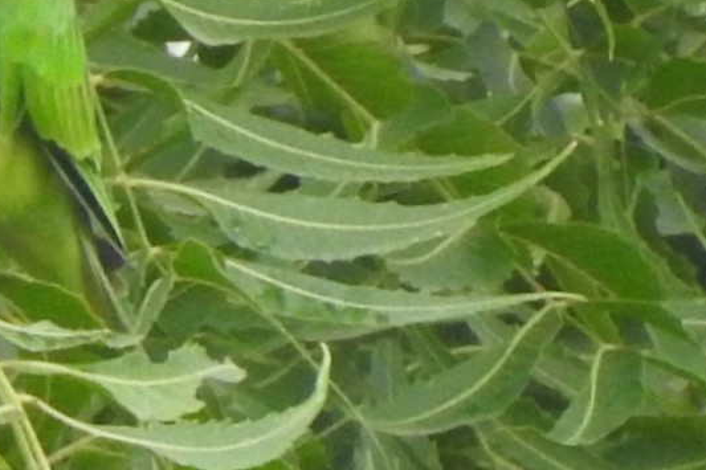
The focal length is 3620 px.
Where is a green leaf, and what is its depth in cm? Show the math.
Location: (342, 217)
Endpoints: (154, 186), (567, 154)
Size in the image = sqrt((567 - 154)^2 + (186 - 154)^2) = 414 px
Physical size ≈ 7.7 cm
Depth = focal length * physical size / size in the image = 3620 * 7.7 / 414 = 67.3 cm
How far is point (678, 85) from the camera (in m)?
0.73
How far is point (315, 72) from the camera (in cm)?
73.1
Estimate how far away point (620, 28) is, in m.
0.73
